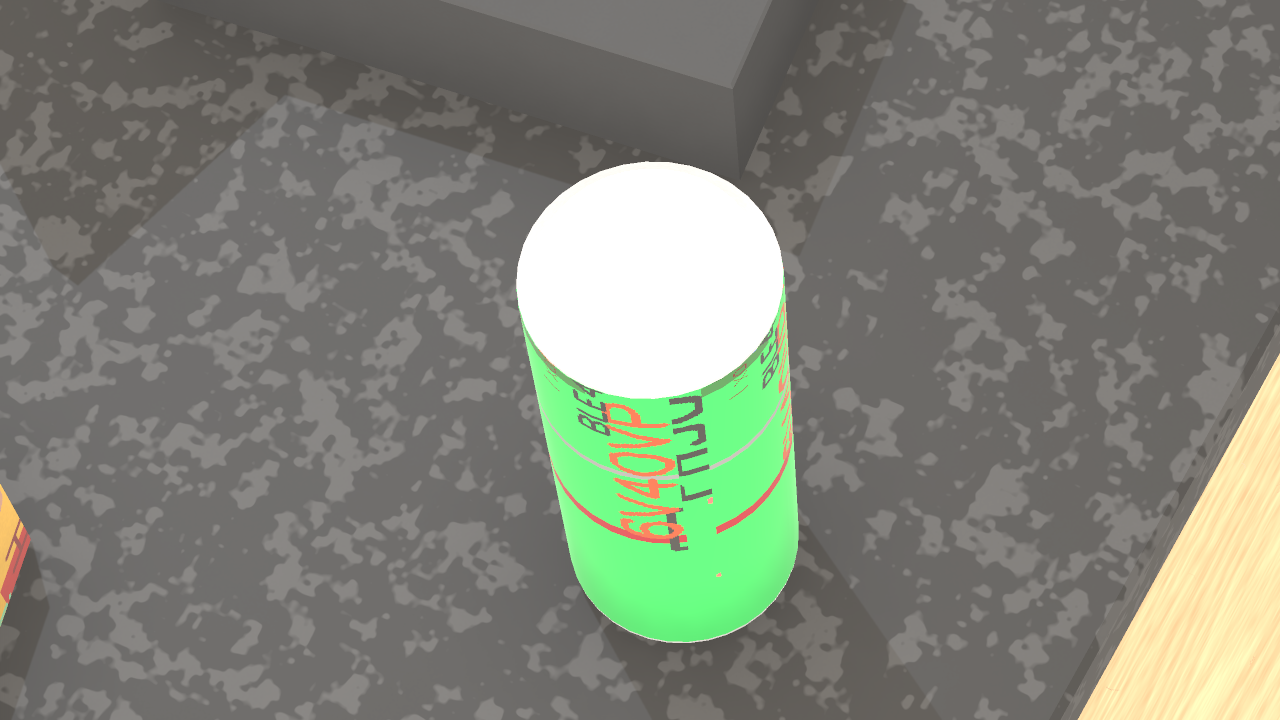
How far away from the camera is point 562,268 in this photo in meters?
0.660

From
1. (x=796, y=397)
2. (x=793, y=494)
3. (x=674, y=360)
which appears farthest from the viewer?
(x=796, y=397)

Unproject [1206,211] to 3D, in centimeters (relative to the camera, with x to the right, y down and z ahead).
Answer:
(13.7, -3.6, 80.8)

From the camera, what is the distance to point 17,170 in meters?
0.836

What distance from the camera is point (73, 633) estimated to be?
777mm

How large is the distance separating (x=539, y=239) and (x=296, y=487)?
0.151 m

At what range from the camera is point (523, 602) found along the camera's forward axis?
0.773 m

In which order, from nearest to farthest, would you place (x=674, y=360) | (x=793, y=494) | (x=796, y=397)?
(x=674, y=360), (x=793, y=494), (x=796, y=397)

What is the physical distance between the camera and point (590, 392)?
2.147 feet

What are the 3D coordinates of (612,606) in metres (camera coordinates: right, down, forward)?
(-0.006, 0.056, 0.756)

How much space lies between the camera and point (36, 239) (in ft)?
2.711

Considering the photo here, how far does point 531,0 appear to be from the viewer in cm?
79.6

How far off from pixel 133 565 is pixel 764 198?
176 mm

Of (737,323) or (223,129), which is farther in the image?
(223,129)

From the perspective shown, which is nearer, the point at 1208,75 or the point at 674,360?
the point at 674,360

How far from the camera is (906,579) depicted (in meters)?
0.770

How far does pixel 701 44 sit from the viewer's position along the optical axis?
787mm

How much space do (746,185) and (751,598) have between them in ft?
0.388

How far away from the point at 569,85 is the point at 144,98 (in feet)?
0.369

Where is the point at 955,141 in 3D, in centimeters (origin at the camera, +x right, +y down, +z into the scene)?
(7.8, -5.4, 82.2)

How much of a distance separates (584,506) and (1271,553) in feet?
2.934

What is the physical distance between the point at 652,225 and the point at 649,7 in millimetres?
142

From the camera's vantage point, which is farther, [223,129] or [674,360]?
[223,129]
